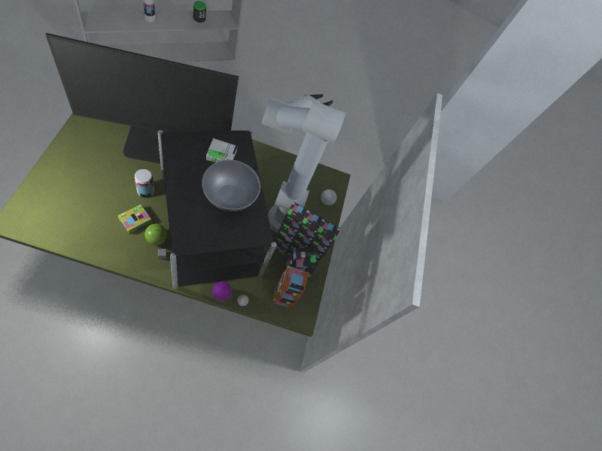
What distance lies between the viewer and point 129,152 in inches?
64.52

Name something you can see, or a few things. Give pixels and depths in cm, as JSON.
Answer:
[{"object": "jar", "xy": [144, 183], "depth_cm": 149.1}, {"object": "bowl", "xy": [231, 185], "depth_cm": 135.7}, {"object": "box", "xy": [220, 151], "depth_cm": 137.7}]

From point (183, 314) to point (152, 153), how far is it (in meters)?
0.806

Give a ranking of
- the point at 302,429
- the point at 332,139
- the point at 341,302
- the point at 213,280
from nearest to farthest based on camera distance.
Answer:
the point at 332,139 < the point at 213,280 < the point at 341,302 < the point at 302,429

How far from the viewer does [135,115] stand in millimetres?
1536

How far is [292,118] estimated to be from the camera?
1288 mm

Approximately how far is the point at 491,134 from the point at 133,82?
1.737 meters

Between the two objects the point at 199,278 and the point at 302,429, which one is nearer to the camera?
the point at 199,278

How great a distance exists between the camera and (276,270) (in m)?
1.577

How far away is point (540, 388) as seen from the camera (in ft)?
7.566

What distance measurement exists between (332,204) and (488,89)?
95.0 cm

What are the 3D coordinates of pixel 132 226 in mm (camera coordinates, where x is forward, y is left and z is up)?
(1491, 600, -4)

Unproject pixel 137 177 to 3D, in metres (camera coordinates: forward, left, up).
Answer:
(1.487, 0.582, 0.170)

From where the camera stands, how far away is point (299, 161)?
1.334 metres

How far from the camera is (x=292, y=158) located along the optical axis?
1.829m

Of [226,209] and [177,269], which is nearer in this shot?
[226,209]

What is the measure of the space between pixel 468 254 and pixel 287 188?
160.8cm

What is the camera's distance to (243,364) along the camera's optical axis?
6.531ft
